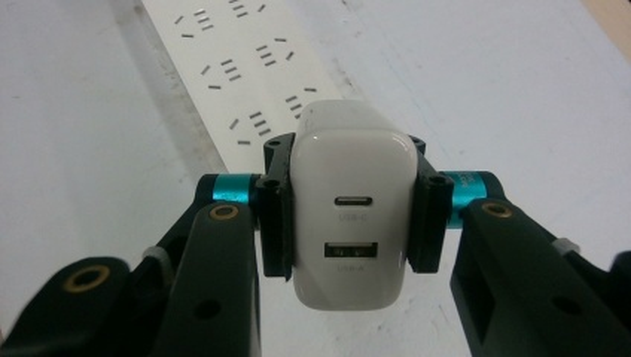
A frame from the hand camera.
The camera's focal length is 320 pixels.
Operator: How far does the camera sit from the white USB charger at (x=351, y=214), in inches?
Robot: 3.5 inches
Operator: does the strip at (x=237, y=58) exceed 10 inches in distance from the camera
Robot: No
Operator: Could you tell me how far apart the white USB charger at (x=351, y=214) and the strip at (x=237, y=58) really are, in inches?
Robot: 6.4 inches
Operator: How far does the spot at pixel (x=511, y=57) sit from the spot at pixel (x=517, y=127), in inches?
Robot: 2.6 inches
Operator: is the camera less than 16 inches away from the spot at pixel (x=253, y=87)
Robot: Yes
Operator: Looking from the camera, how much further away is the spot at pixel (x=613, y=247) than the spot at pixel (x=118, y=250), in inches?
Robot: 1.4 inches
